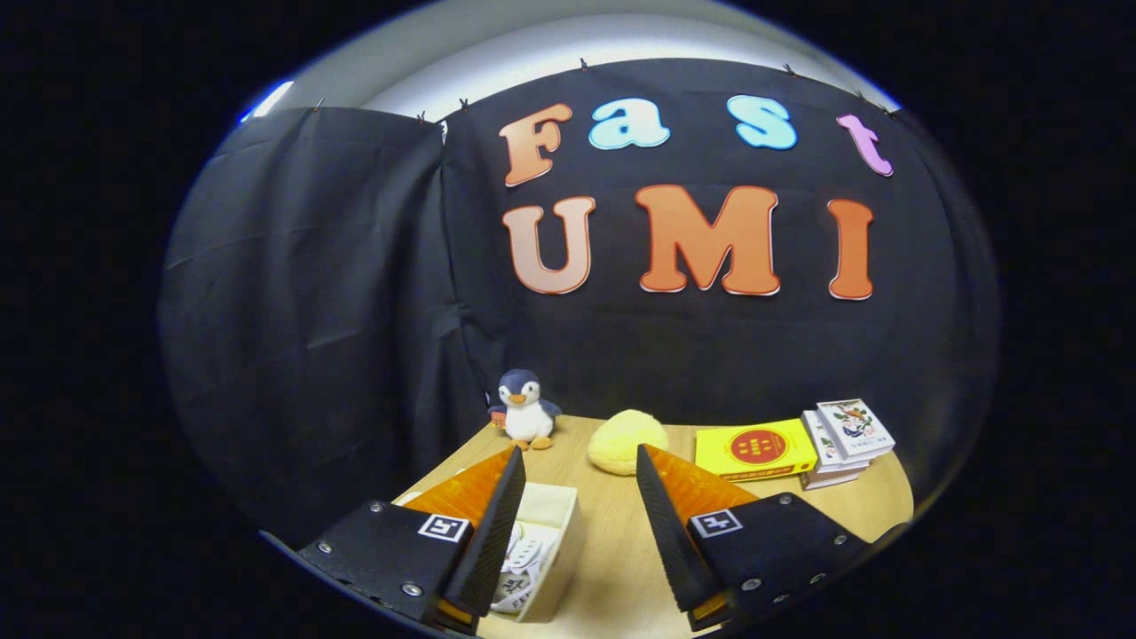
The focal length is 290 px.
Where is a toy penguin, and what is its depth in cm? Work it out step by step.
Pixel: (525, 410)
Opposite edges: (500, 401), (554, 418)
Apparent size = sqrt((554 - 500)**2 + (418 - 401)**2) = 57 px
Real size ~ 13.6 cm
Distance = focal length * real size / apparent size = 290 * 13.6 / 57 = 69.2 cm
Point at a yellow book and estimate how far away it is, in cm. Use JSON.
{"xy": [754, 449], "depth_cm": 48.1}
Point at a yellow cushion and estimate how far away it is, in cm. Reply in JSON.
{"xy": [627, 440], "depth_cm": 53.4}
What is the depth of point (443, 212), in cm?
93.3
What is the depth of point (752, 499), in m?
0.080
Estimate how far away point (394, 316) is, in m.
0.837
